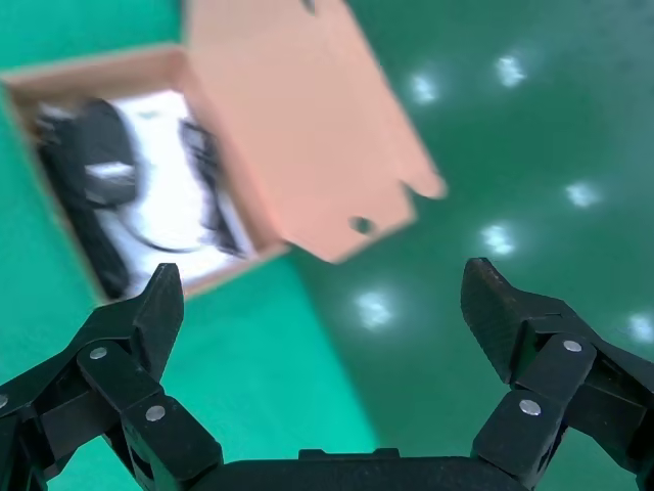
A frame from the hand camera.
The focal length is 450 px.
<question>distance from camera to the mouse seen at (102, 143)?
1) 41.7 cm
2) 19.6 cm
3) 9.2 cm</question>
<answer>1</answer>
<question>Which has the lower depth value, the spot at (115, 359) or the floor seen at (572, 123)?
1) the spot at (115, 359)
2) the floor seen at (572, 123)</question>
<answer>1</answer>
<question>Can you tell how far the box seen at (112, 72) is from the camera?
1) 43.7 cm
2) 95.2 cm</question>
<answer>1</answer>
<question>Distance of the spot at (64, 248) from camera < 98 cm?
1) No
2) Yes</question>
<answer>2</answer>
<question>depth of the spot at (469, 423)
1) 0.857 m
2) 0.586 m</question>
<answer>2</answer>
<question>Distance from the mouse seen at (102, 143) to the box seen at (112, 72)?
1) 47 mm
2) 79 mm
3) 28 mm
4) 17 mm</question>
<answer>2</answer>
